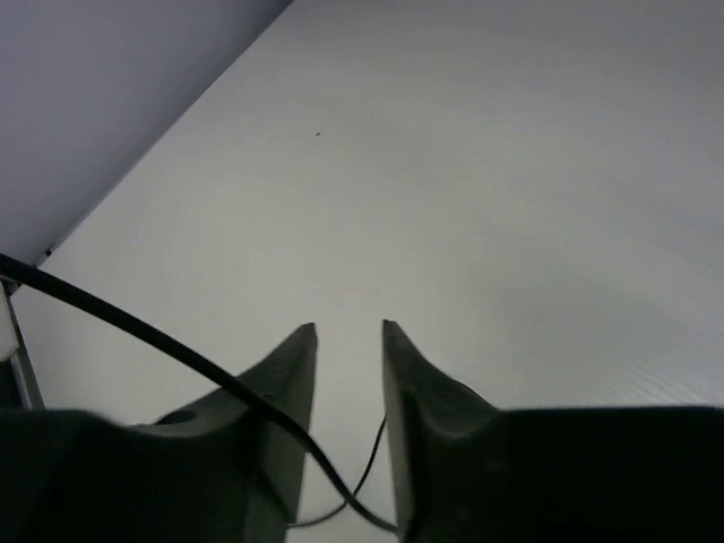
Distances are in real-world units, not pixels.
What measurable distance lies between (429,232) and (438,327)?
84 mm

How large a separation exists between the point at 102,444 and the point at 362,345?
1.013ft

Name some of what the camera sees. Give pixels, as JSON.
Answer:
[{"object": "thin black cord", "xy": [171, 341]}]

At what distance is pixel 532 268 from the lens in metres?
0.313

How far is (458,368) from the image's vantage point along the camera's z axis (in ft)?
0.989

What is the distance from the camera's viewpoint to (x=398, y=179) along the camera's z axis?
15.96 inches

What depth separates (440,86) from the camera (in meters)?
0.441

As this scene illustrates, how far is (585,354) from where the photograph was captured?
0.273m

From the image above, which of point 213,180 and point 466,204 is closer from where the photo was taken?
point 466,204

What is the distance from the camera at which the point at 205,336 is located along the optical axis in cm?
41.3

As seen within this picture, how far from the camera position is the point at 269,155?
1.650ft

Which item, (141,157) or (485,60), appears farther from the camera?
(141,157)

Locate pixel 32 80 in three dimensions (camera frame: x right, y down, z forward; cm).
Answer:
(-42.8, -25.0, 57.1)

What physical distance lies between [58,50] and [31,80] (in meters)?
0.053

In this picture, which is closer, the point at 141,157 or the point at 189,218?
the point at 189,218

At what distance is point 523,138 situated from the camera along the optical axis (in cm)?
37.0

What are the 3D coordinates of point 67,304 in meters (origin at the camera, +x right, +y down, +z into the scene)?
(-0.357, 0.036, 0.531)

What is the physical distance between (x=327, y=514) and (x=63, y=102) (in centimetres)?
63.1
